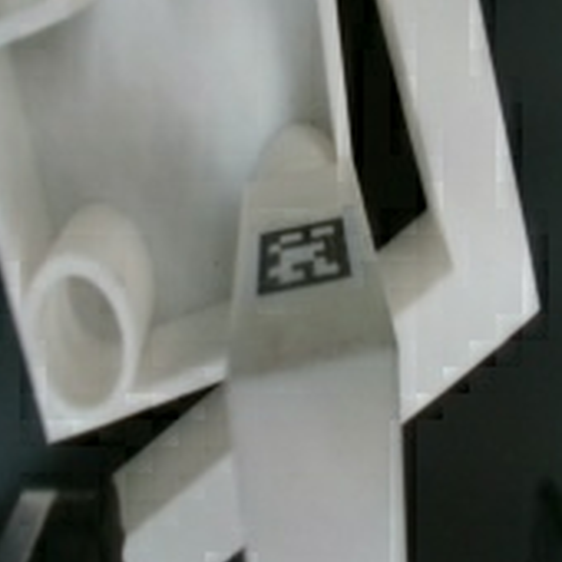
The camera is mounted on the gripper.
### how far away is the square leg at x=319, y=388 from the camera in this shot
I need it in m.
0.089 metres

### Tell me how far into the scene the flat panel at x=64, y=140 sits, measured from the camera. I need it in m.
0.168 metres

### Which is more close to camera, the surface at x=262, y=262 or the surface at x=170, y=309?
The surface at x=262, y=262

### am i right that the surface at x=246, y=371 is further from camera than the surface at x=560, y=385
No

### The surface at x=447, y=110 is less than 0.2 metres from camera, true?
Yes

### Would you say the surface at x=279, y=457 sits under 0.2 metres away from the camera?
Yes

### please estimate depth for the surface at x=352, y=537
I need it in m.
0.095 metres

